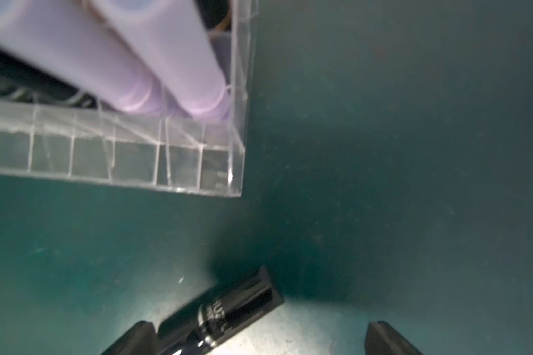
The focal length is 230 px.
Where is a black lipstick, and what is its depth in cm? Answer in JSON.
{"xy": [217, 315], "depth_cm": 11.6}
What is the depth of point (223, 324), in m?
0.115
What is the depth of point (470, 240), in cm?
12.7
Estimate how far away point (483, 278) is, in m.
0.127
